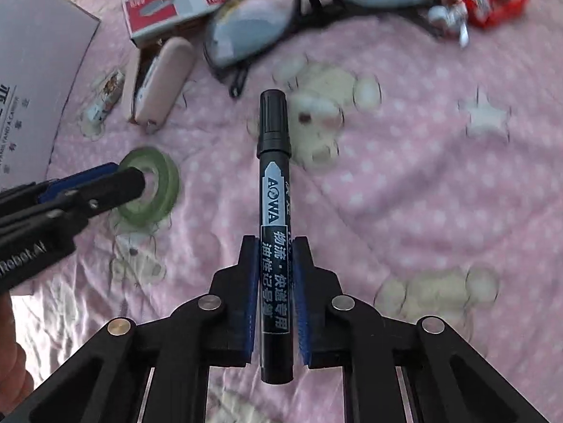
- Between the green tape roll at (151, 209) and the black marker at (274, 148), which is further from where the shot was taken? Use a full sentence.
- Checking the black marker at (274, 148) against the green tape roll at (151, 209), the farther from the camera turns out to be the green tape roll.
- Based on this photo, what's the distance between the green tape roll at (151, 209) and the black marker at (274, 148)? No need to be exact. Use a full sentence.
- The distance separating the green tape roll at (151, 209) and the black marker at (274, 148) is roughly 9 cm.
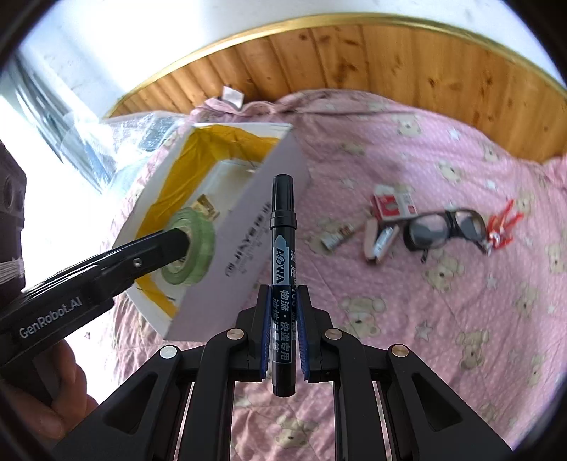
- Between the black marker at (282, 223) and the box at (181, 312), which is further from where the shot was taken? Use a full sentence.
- Checking the box at (181, 312) against the black marker at (282, 223), the farther from the camera turns out to be the box.
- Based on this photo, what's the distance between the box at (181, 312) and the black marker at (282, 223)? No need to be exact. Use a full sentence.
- The distance separating the box at (181, 312) and the black marker at (282, 223) is roughly 16 cm.
